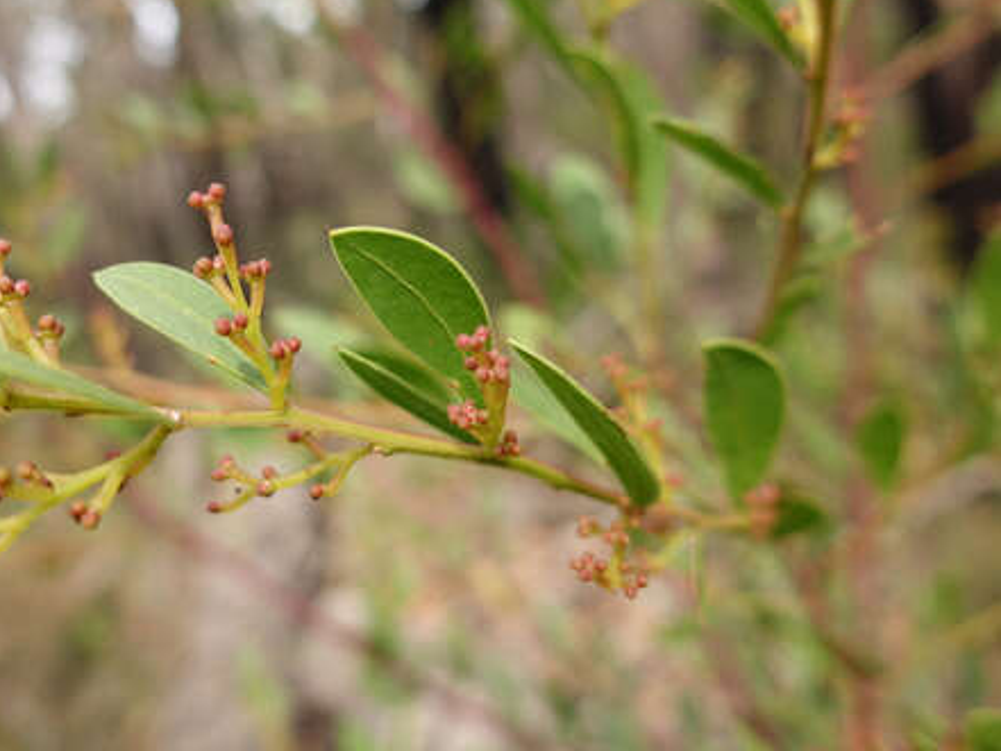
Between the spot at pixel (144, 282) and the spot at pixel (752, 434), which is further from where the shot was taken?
spot at pixel (752, 434)
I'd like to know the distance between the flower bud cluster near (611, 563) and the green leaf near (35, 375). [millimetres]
77
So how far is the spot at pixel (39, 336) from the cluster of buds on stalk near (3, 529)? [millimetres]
24
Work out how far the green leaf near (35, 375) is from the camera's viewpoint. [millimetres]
101
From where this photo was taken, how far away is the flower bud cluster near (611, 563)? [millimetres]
130
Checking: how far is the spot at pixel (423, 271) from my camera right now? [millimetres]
121
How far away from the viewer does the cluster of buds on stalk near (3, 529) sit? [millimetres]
116
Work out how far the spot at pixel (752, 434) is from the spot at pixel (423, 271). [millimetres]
66
